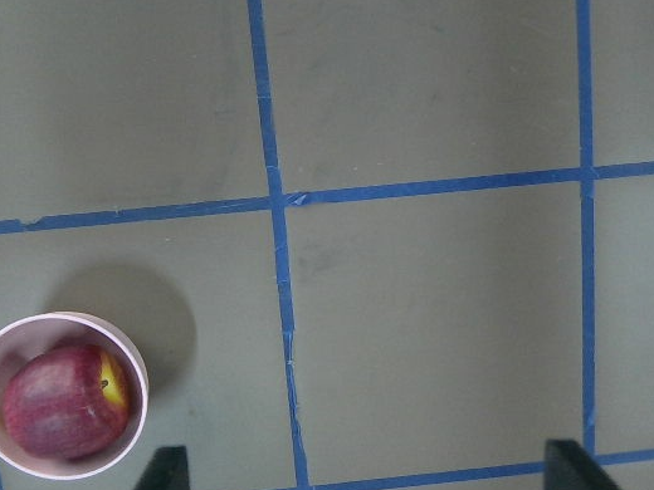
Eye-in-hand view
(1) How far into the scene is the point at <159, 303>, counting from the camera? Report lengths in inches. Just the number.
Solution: 17.3
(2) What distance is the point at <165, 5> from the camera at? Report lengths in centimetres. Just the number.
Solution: 40.4
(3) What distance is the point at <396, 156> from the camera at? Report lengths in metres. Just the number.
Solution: 0.431
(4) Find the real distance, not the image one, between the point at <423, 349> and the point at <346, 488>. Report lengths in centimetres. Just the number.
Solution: 13.1
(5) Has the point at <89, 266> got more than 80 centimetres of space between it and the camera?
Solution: No.
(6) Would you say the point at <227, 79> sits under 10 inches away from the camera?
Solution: No.
